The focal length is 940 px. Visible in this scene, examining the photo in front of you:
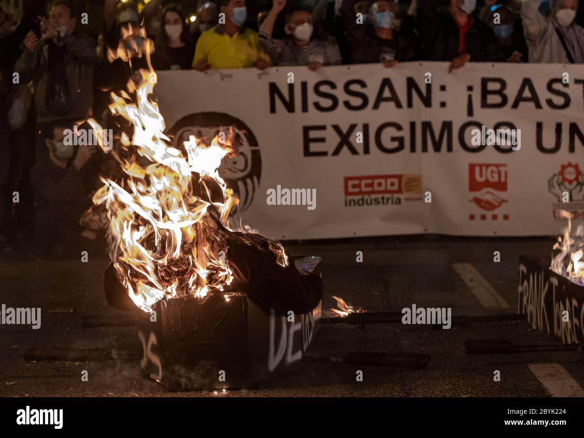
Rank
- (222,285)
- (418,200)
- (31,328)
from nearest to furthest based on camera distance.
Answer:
(222,285) → (31,328) → (418,200)

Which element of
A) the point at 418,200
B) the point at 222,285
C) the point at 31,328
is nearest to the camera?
the point at 222,285

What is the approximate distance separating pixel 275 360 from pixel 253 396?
0.40 metres

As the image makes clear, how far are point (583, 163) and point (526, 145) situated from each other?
2.24 ft

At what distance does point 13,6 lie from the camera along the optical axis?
1435cm

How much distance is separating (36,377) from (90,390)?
21.3 inches

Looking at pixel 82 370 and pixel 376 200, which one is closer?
pixel 82 370

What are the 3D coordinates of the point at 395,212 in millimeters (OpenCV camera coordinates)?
(1150, -74, 10415)

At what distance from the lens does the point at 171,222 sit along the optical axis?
562cm

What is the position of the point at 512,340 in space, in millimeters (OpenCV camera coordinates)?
(1594, 877, 6786)

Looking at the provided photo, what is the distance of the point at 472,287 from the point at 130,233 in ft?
12.7

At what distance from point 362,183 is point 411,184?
545mm

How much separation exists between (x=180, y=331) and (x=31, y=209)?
666cm

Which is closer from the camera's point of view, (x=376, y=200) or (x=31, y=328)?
(x=31, y=328)

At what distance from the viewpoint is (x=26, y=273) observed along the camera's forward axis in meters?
9.61

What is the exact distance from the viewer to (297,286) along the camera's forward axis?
5680 millimetres

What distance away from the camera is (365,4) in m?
10.9

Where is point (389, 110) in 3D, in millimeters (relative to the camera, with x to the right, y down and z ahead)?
(1092, -1218, 10540)

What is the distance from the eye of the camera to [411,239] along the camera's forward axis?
10.8m

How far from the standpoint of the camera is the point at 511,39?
10924 millimetres

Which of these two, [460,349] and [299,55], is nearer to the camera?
[460,349]

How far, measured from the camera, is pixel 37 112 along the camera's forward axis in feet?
35.3

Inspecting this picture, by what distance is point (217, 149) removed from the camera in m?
5.87
